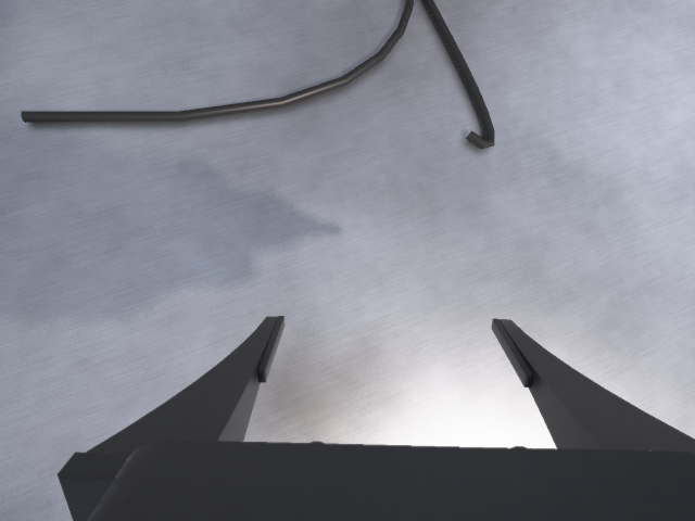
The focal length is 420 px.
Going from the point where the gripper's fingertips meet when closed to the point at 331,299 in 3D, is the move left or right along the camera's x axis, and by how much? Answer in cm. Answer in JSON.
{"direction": "left", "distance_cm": 2.3}

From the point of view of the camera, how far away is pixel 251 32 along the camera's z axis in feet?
0.821

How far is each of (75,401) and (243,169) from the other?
0.458 feet

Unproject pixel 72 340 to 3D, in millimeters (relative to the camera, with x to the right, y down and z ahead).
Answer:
(-132, 38, 200)

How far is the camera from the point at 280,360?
21.0 centimetres

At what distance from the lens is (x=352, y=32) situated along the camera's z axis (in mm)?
260

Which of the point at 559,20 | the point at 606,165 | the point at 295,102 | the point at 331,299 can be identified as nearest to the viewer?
the point at 331,299

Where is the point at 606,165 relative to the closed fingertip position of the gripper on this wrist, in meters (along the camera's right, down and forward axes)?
(0.149, -0.082, 0.115)

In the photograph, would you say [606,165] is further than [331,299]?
Yes

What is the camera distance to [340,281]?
22.4 cm

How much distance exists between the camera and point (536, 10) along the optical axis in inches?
11.16

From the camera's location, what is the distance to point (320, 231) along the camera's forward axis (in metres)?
0.228

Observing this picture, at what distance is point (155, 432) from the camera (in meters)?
0.088

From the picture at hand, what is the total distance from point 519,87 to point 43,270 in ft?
0.956

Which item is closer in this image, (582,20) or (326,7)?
(326,7)

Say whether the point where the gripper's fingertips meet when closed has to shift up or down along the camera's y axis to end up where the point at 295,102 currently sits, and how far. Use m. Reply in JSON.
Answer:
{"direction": "up", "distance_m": 0.113}

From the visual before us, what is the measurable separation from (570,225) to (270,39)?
212 millimetres

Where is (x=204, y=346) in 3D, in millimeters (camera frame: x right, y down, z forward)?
(-71, 43, 207)

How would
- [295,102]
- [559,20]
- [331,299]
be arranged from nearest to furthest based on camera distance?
[331,299] < [295,102] < [559,20]

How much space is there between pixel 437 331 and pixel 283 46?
191 millimetres

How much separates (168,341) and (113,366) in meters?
0.027

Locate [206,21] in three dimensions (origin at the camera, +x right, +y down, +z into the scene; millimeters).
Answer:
(-84, -142, 248)

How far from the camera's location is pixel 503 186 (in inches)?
9.83

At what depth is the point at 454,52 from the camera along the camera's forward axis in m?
0.261

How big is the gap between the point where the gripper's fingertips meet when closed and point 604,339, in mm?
160

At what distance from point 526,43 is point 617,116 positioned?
76 millimetres
